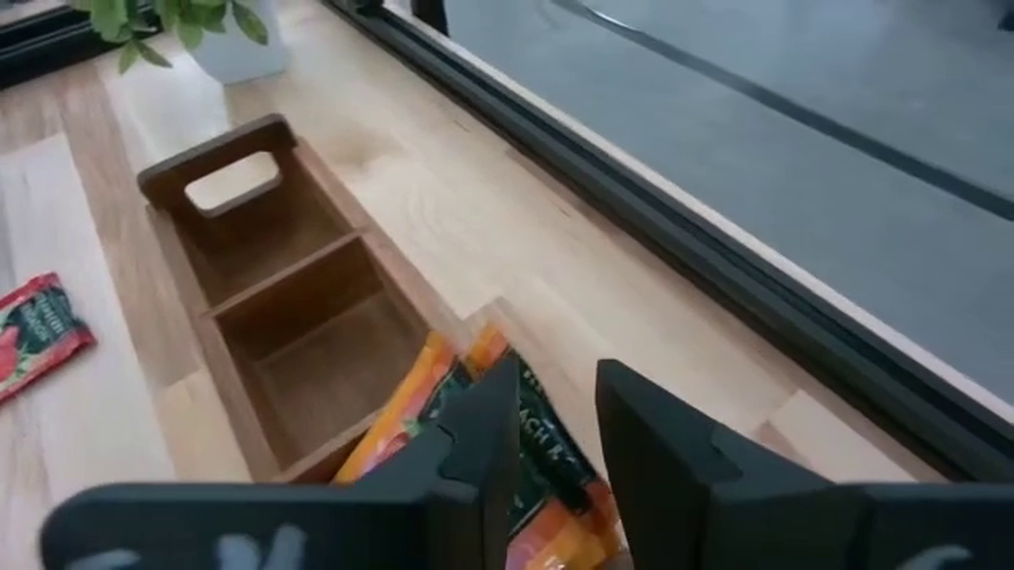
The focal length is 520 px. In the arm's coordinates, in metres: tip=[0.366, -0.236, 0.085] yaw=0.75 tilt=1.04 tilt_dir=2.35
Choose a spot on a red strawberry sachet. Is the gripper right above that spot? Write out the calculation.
Red strawberry sachet: at (43, 333)
Going straight down, the gripper lands at: (557, 432)
Offset right in the image ≈ -0.244 m
Offset up in the image ≈ 0.085 m
Image right, in the arm's axes = (cos(yaw), sin(yaw)) = (cos(0.75), sin(0.75)) = (0.732, 0.682)
Image up, in the arm's axes = (-sin(yaw), cos(yaw)) = (-0.682, 0.732)
Move = offset right × image right + offset up × image up = -0.244 × (0.732, 0.682) + 0.085 × (-0.682, 0.732) = (-0.237, -0.104) m
Target = tip + move = (0.366, -0.236) + (-0.237, -0.104) = (0.129, -0.340) m
Length of the move = √((-0.237)² + (-0.104)²) = 0.259 m
Lined up (within 0.02 m)? 0.259 ≥ 0.02, so no
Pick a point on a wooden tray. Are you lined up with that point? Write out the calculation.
Wooden tray: at (308, 300)
Going straight down, the gripper lands at: (557, 432)
Offset right in the image ≈ -0.099 m
Offset up in the image ≈ 0.077 m
Image right, in the arm's axes = (cos(yaw), sin(yaw)) = (cos(0.75), sin(0.75)) = (0.732, 0.682)
Image up, in the arm's axes = (-sin(yaw), cos(yaw)) = (-0.682, 0.732)
Move = offset right × image right + offset up × image up = -0.099 × (0.732, 0.682) + 0.077 × (-0.682, 0.732) = (-0.125, -0.011) m
Target = tip + move = (0.366, -0.236) + (-0.125, -0.011) = (0.241, -0.247) m
Length of the move = √((-0.125)² + (-0.011)²) = 0.125 m
Lined up (within 0.02 m)? 0.125 ≥ 0.02, so no
